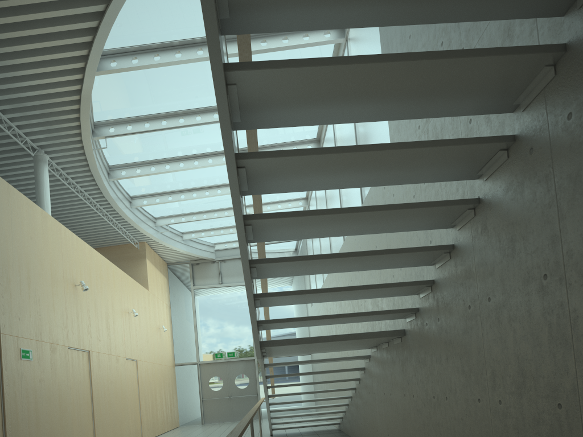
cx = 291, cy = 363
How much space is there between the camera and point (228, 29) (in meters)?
2.04

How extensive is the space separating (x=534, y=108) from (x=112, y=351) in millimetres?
9233

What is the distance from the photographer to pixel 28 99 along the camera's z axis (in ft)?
21.7

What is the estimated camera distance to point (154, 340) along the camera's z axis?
1388cm

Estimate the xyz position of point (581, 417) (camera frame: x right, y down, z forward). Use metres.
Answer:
(1.35, 0.25, 2.26)

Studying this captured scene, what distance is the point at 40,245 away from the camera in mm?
7240

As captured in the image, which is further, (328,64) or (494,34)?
(494,34)

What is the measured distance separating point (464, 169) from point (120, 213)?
9908 millimetres

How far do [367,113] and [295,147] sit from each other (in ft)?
28.2

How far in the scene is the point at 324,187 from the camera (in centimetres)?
301

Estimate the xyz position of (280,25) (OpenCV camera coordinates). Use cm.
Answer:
(-5, -143, 205)

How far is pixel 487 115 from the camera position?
2.91 metres

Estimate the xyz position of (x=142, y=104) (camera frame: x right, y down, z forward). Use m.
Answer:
(-2.46, -4.25, 7.96)

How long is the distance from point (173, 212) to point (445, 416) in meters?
11.2

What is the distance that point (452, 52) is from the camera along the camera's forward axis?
2117 mm

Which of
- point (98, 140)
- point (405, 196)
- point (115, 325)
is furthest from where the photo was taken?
point (115, 325)

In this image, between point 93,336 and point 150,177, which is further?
point 150,177

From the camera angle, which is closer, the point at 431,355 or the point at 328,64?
the point at 328,64

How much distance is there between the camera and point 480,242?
3130 millimetres

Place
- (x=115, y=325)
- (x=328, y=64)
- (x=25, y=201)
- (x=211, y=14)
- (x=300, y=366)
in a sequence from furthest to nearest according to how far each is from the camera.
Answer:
(x=300, y=366), (x=115, y=325), (x=25, y=201), (x=328, y=64), (x=211, y=14)

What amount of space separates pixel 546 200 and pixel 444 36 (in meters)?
1.85

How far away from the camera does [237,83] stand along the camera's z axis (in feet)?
7.09

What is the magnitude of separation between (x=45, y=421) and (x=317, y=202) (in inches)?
310
